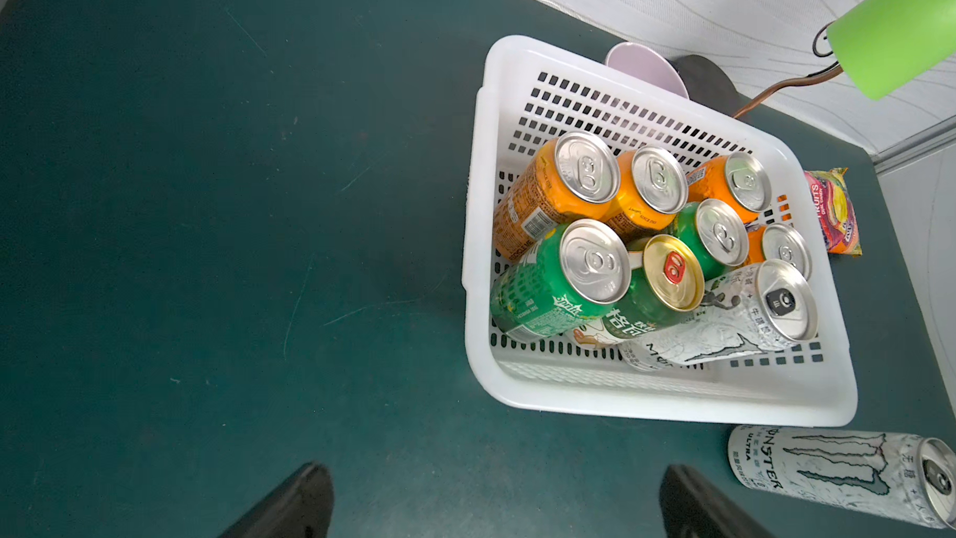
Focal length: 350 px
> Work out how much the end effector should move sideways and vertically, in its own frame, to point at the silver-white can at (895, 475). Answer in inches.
Right 11.0 in, then down 5.3 in.
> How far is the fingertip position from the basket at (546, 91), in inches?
Roughly 12.0 in.
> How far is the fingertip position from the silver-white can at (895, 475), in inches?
Roughly 12.8 in.
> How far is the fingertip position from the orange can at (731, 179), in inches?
Roughly 12.4 in.
